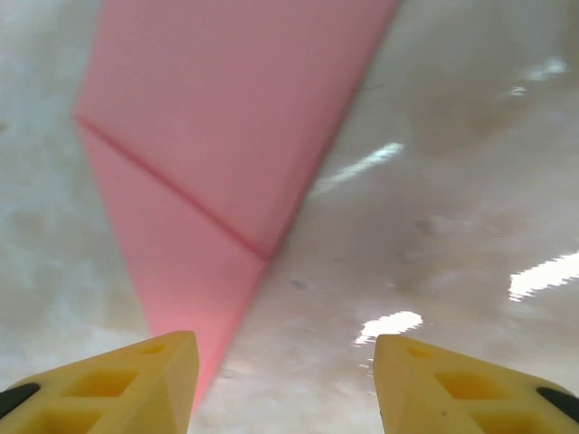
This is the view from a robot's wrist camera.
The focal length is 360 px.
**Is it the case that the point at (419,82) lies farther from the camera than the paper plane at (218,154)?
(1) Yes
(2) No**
(2)

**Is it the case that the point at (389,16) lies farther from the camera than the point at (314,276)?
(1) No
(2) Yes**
(1)

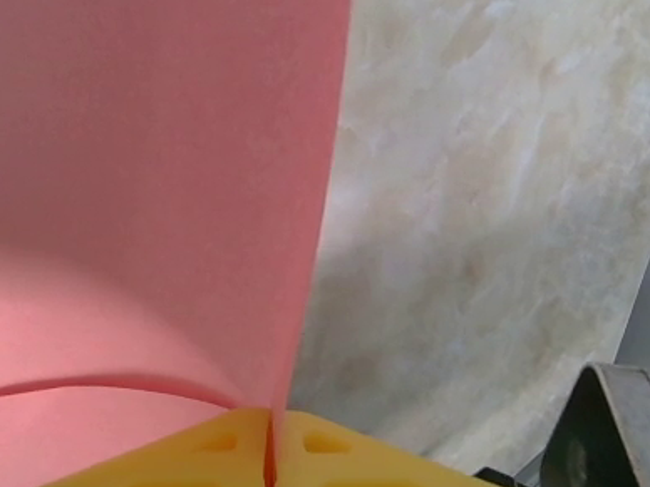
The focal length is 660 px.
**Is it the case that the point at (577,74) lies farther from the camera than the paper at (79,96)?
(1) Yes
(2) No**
(1)

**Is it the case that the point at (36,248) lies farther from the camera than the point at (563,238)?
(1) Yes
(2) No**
(2)

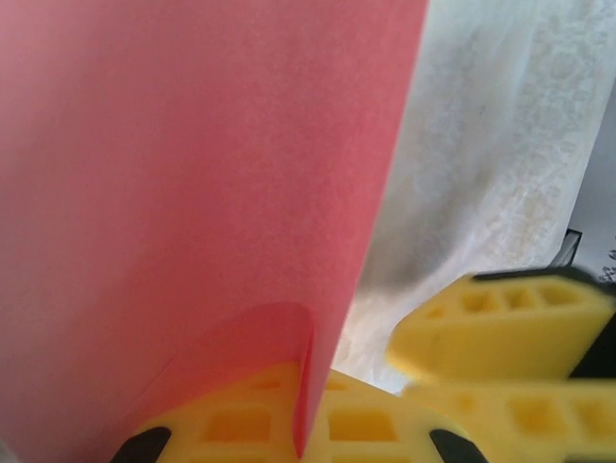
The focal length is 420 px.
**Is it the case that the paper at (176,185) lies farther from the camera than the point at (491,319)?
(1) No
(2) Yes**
(1)

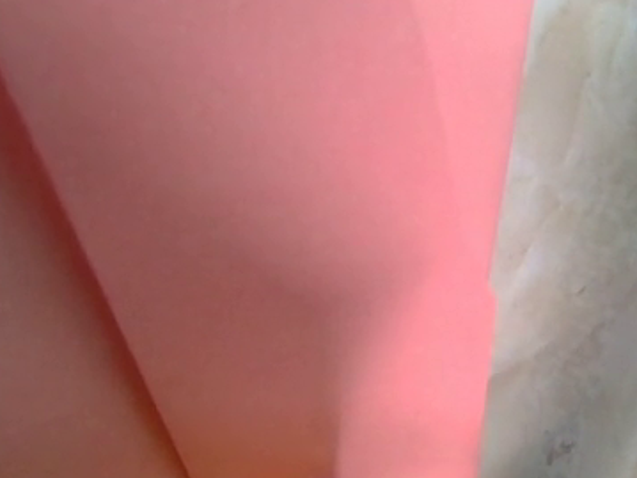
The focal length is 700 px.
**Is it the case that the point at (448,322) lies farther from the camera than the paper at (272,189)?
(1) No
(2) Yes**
(2)

